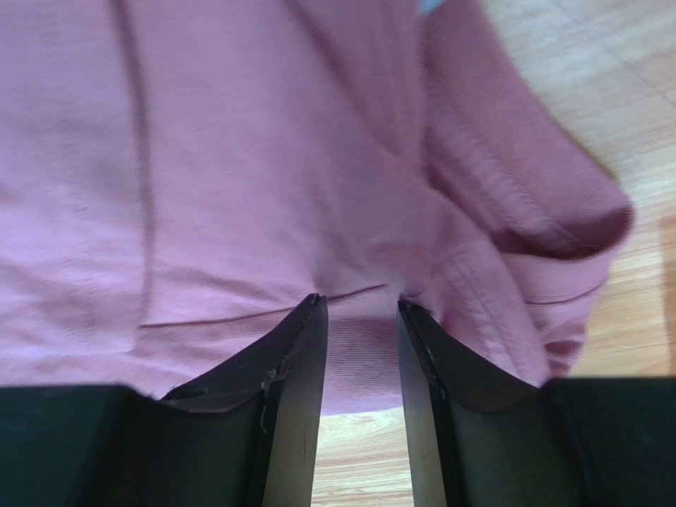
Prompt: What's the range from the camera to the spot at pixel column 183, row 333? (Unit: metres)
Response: 0.178m

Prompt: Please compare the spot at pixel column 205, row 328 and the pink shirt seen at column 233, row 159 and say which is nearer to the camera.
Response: the pink shirt seen at column 233, row 159

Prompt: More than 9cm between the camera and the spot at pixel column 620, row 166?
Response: yes

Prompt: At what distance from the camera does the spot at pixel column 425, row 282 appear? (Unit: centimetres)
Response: 14.4cm

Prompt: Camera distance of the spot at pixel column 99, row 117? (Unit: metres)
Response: 0.126m

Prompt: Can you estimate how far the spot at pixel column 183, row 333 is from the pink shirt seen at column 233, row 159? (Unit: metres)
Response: 0.080m

